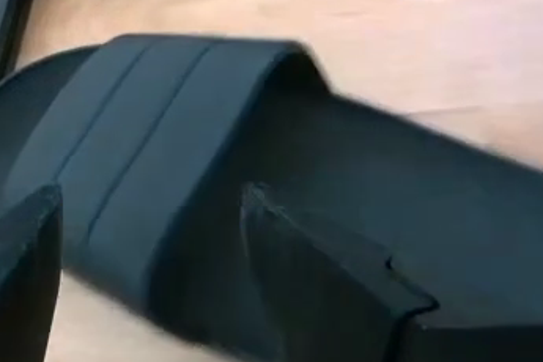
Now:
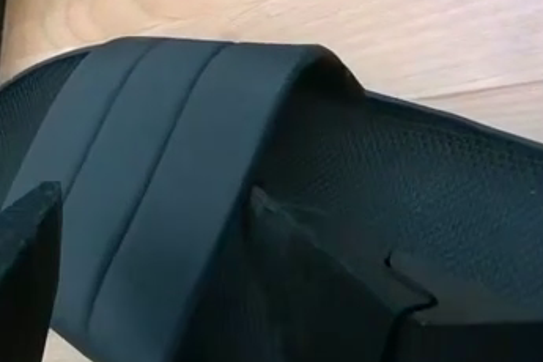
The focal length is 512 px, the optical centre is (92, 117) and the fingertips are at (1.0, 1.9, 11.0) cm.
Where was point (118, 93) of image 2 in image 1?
[121, 82]
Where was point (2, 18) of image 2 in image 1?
[26, 20]
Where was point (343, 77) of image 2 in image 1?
[313, 78]
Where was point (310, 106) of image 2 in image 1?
[283, 99]
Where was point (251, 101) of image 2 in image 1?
[230, 90]
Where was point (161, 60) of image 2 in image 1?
[160, 56]
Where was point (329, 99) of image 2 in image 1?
[299, 93]
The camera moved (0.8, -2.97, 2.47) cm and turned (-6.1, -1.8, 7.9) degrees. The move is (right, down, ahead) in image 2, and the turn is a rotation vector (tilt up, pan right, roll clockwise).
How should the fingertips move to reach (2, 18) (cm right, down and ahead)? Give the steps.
Same point in image 1: (26, 20)
Lens distortion: small
Without the rotation = (26, 20) rotated by (6.1, 1.8, -7.9) degrees = (24, -28)
Parallax in y = -28 - 18 = -46 px
Pixels from centre = -28 - 117 = -145 px
Depth = (focal length × move down - pixels from centre × move ahead) / parallax = (512 × (-2.97) - (-145) × 2.47) / (-46) = (-1520.64 - (-358.15)) / (-46) = -1162.49 / (-46) = 25.3 cm
Right of the camera = (x - centre x) × depth / focal length = (2 - 92) × 25.3 / 512 = -4.4 cm
Down from the camera = (y - centre y) × depth / focal length = (18 - 117) × 25.3 / 512 = -4.9 cm
Offset = (right, down, depth) - fingertips = (-4.4, -4.9, 25.3) - (1.0, 1.9, 11.0) = (-5.4, -6.8, 14.3) cm
Between the fingers? no
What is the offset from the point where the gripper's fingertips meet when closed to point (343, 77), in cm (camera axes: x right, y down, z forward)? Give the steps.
Same point in image 1: (313, 78)
Lens distortion: small
Without the rotation = (313, 78) rotated by (6.1, 1.8, -7.9) degrees = (325, -11)
Parallax in y = -11 - 77 = -88 px
Pixels from centre = -11 - 117 = -128 px
Depth = (focal length × move down - pixels from centre × move ahead) / parallax = (512 × (-2.97) - (-128) × 2.47) / (-88) = (-1520.64 - (-316.16)) / (-88) = -1204.48 / (-88) = 13.7 cm
Right of the camera = (x - centre x) × depth / focal length = (343 - 92) × 13.7 / 512 = 6.7 cm
Down from the camera = (y - centre y) × depth / focal length = (77 - 117) × 13.7 / 512 = -1.1 cm
Offset = (right, down, depth) - fingertips = (6.7, -1.1, 13.7) - (1.0, 1.9, 11.0) = (5.7, -3.0, 2.7) cm
Between the fingers? no
